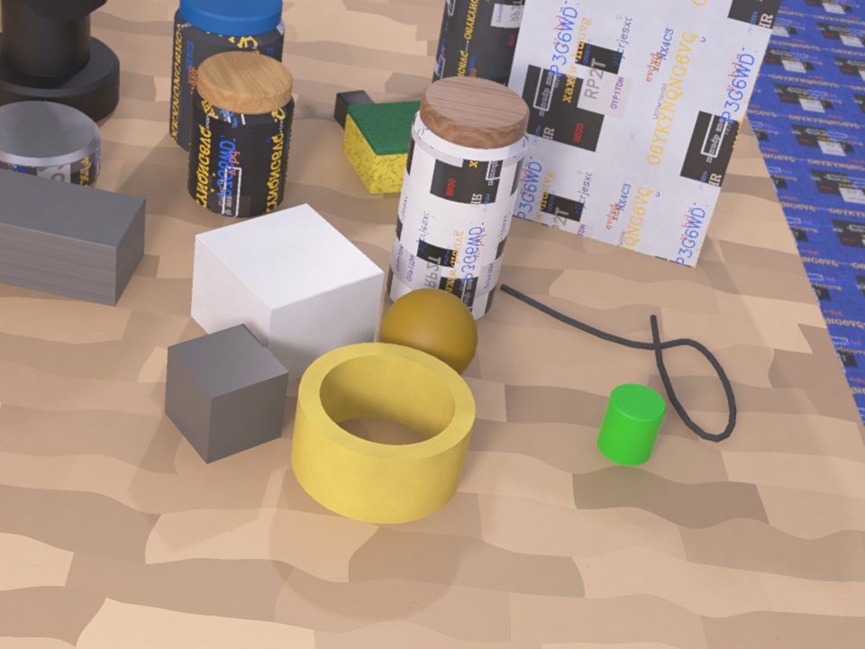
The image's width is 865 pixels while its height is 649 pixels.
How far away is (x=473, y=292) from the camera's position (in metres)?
0.900

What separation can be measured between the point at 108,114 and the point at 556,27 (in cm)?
35.3

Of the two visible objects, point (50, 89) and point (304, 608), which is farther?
point (50, 89)

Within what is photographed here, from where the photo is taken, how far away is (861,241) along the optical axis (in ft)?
7.969

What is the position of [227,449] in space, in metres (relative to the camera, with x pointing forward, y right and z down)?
(0.786, -0.115, 0.070)

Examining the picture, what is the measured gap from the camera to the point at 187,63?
0.988m

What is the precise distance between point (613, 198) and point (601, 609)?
0.359 metres

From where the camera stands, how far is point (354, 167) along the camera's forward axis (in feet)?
3.448

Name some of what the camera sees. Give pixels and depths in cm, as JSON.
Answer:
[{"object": "cylinder", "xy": [631, 425], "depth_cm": 81.5}]

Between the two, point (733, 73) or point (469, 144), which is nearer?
point (469, 144)

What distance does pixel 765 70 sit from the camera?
9.583 ft

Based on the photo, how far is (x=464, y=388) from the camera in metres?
0.793

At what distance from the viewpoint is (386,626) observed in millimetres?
710

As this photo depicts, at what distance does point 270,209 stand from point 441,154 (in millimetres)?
189

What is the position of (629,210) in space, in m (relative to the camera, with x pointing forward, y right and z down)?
(1.006, 0.141, -0.082)

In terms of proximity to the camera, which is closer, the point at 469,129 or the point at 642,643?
the point at 642,643

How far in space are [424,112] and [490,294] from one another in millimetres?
138

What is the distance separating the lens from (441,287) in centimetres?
89.1
